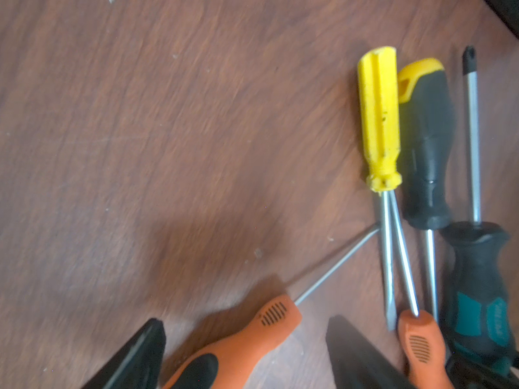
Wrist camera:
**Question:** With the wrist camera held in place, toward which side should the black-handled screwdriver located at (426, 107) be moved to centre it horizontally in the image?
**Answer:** left

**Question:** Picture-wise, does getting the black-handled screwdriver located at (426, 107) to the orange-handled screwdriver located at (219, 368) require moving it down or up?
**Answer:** down

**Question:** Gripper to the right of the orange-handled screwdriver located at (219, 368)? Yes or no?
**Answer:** yes

